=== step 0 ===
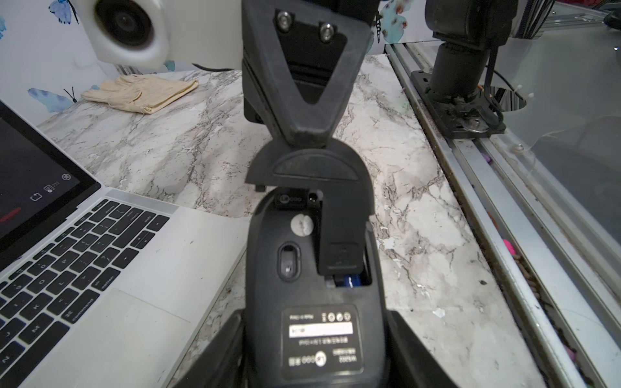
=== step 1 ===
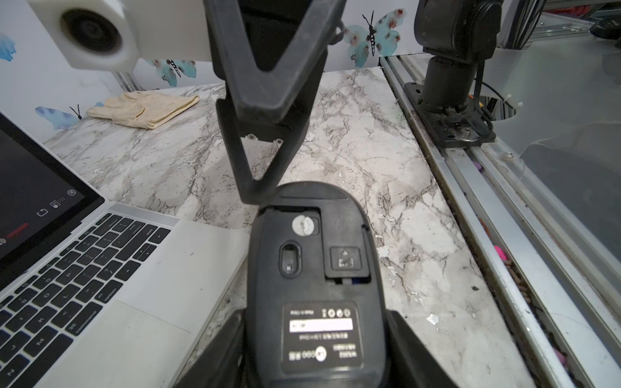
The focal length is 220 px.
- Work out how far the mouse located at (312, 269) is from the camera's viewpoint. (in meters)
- 0.082 m.
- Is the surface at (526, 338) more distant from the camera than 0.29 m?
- Nope.
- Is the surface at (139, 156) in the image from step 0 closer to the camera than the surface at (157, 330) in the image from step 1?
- Nope.
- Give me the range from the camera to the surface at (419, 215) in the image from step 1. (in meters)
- 0.218 m.
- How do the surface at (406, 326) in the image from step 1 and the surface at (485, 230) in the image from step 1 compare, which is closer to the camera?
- The surface at (406, 326) in the image from step 1.
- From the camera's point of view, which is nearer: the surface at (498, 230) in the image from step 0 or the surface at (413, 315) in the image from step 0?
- The surface at (413, 315) in the image from step 0.
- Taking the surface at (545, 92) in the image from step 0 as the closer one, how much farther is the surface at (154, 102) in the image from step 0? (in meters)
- 0.081 m.
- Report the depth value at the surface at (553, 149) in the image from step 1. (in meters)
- 0.262 m.
